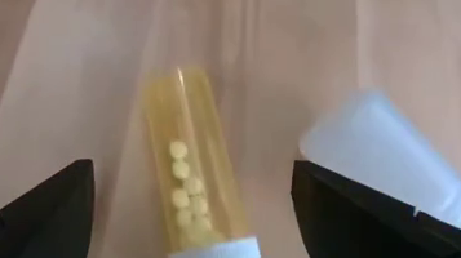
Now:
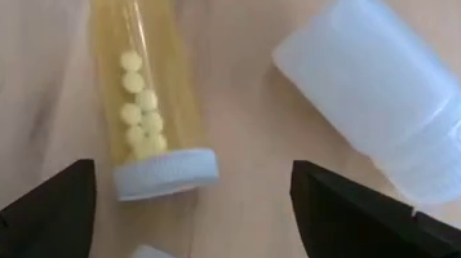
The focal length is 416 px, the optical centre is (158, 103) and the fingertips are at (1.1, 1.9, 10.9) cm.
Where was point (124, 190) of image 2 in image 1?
out of view
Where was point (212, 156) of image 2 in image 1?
[255, 243]
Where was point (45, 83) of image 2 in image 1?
[105, 165]
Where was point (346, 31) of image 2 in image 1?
[362, 131]
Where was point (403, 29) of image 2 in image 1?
[411, 131]
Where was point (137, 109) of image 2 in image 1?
[185, 193]
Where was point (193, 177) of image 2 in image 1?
out of view
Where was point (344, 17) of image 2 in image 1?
[361, 121]
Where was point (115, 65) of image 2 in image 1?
[166, 154]
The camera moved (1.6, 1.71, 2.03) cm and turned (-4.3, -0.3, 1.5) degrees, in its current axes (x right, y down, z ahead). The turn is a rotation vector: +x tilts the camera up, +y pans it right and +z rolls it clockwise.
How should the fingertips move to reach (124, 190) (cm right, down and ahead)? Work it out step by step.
In image 1: out of view, so can't triangulate
Depth ≈ 10.1 cm
Right of the camera = (x − centre x) × depth / focal length = (124 − 158) × 10.1 / 416 = -0.8 cm
Down from the camera = (y − centre y) × depth / focal length = (190 − 103) × 10.1 / 416 = 2.1 cm
From the fingertips = (right, down, depth) − fingertips = (-0.8, 2.1, 10.1) − (1.1, 1.9, 10.9) = (-1.9, 0.2, -0.8) cm
Would the fingertips close on that exact spot? yes
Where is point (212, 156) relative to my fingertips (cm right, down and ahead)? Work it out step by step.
In image 1: (255, 243)
Lens distortion: small
Corrected for the turn = (255, 243) rotated by (4.3, 0.3, -1.5) degrees = (258, 207)
Shift in y = 207 − 156 = 51 px
Pixels from centre = 207 − 103 = 104 px
Depth = (focal length × move down − pixels from centre × move ahead) / shift = (416 × 1.71 − 104 × 2.03) / 51 = (711.36 − 211.12) / 51 = 500.24 / 51 = 9.8 cm
Right of the camera = (x − centre x) × depth / focal length = (212 − 158) × 9.8 / 416 = 1.3 cm
Down from the camera = (y − centre y) × depth / focal length = (156 − 103) × 9.8 / 416 = 1.2 cm
From the fingertips = (right, down, depth) − fingertips = (1.3, 1.2, 9.8) − (1.1, 1.9, 10.9) = (0.2, -0.7, -1.1) cm
Would the fingertips close on that exact spot? yes
